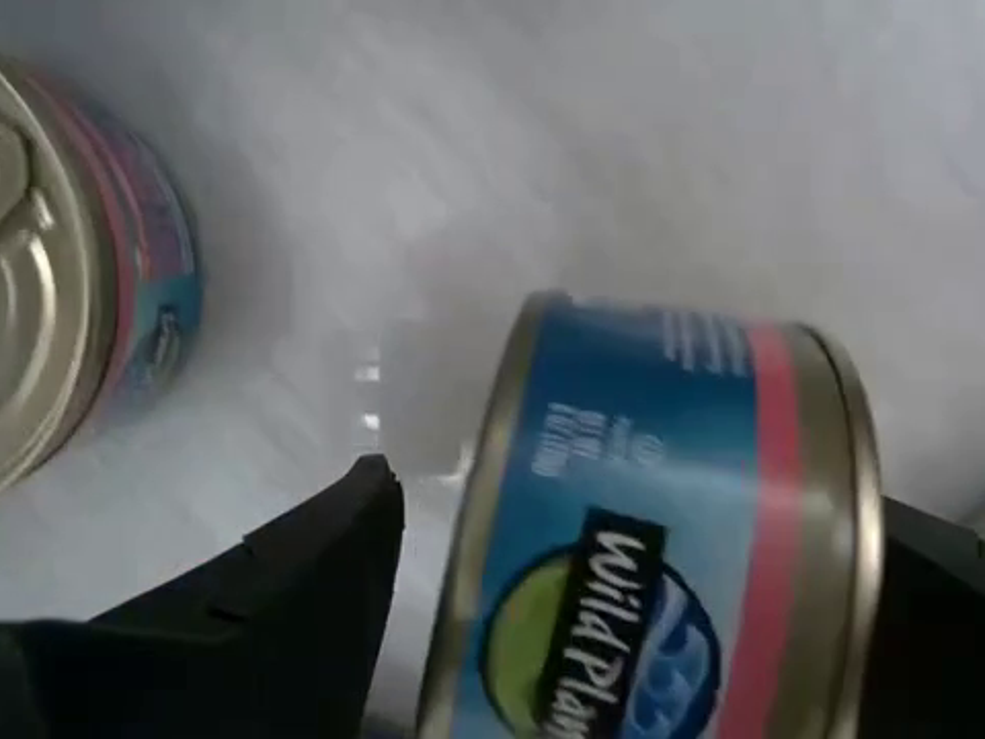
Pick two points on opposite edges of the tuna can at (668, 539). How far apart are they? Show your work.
Real size ≈ 4.5 cm
Edge pixels: (462, 512), (879, 567)
Size in the image = sqrt((879 - 462)^2 + (567 - 512)^2) = 421 px
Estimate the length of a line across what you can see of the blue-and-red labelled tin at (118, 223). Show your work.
Real size ≈ 5.7 cm
Edge pixels: (89, 100), (159, 391)
Size in the image = sqrt((159 - 89)^2 + (391 - 100)^2) = 299 px
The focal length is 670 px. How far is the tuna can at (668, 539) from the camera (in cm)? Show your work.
Depth = focal length * real size / size in the image = 670 * 4.5 / 421 = 7.2 cm
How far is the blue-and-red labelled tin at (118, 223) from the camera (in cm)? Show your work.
Depth = focal length * real size / size in the image = 670 * 5.7 / 299 = 12.8 cm
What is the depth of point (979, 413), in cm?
15.3
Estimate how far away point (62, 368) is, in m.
0.104
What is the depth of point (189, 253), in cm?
13.8
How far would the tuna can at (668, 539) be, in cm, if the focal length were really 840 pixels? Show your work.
Depth = focal length * real size / size in the image = 840 * 4.5 / 421 = 9.0 cm
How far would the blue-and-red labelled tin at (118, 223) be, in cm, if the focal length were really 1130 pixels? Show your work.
Depth = focal length * real size / size in the image = 1130 * 5.7 / 299 = 21.5 cm
